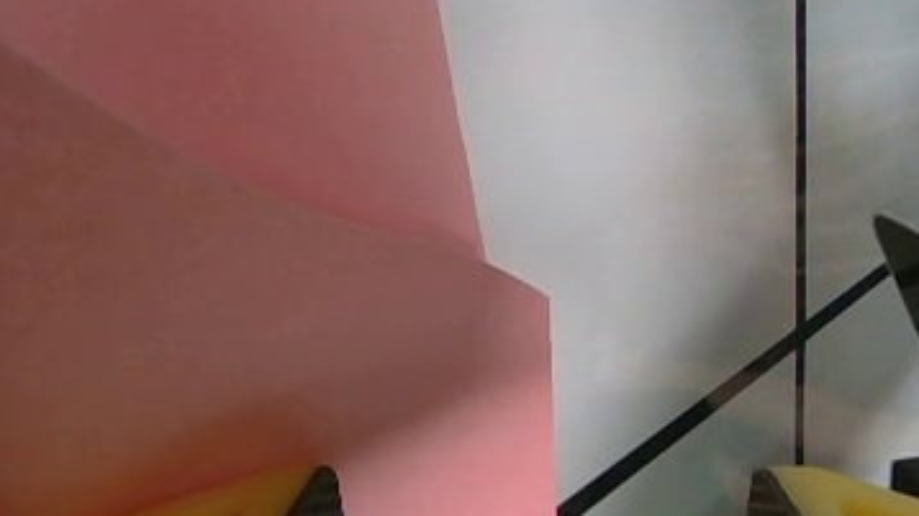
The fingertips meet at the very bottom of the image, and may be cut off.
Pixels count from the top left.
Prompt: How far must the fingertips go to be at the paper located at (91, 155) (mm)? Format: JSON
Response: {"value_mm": 51}

